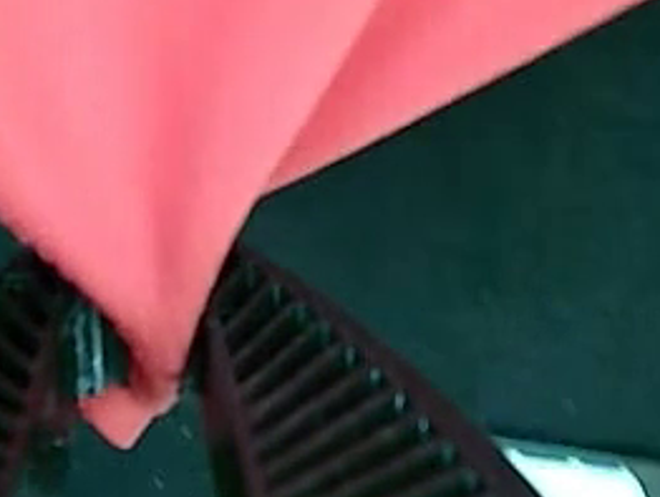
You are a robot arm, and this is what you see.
Prompt: Range to point (371, 470)?
Response: 0.09 m

Prompt: Depth reading at point (154, 309)?
Response: 0.12 m

Prompt: I'd like the distance from the camera to point (419, 251).
Response: 0.18 m

Prompt: How far into the scene is point (283, 465), counting from the camera?
Response: 0.10 m

Prompt: In this picture, how far from the camera is point (442, 283)?
Response: 0.18 m

Prompt: Please report the distance between the lens and point (505, 293).
Response: 0.19 m

Prompt: How far is point (321, 263) from point (283, 465)?
Response: 0.08 m

Prompt: Estimate the distance from the camera to point (321, 263).
Response: 0.17 m

